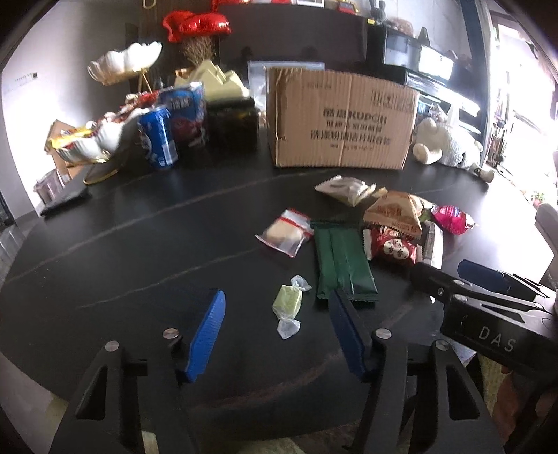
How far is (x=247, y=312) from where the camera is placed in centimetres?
15.7

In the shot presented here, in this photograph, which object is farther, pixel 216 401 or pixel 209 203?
pixel 209 203

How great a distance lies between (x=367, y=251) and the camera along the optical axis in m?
0.193

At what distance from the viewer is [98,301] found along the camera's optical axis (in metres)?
0.150

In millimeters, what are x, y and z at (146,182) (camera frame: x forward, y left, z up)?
(303, 217, 93)

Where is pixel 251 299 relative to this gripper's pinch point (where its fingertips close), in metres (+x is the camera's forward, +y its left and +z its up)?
(0.034, 0.019, -0.015)

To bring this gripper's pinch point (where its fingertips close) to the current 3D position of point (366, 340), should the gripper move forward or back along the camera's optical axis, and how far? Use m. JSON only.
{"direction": "back", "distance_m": 0.059}

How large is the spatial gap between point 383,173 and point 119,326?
1.347 ft

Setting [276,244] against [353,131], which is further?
[353,131]

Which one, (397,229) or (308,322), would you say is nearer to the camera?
(308,322)

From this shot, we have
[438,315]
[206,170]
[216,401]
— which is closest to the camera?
[216,401]

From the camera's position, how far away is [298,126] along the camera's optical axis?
267 mm

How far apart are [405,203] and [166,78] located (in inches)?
72.21

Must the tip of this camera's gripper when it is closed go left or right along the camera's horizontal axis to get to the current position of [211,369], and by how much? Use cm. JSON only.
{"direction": "left", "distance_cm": 4.5}

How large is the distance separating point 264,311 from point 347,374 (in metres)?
0.079

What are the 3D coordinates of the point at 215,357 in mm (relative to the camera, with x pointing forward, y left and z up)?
(130, 43, -85)

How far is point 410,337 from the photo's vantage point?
0.135 metres

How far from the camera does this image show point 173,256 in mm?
194

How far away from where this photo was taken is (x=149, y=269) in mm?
182

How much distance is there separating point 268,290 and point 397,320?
0.112 meters

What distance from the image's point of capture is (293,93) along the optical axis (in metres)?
0.232

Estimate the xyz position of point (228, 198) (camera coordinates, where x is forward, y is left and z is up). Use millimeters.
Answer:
(261, 60, 49)

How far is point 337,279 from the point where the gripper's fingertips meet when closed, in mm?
63

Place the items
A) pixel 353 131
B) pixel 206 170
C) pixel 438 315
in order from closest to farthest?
1. pixel 438 315
2. pixel 353 131
3. pixel 206 170

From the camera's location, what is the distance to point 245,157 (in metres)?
0.348

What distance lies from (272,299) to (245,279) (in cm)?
3.0

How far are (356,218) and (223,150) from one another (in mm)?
278
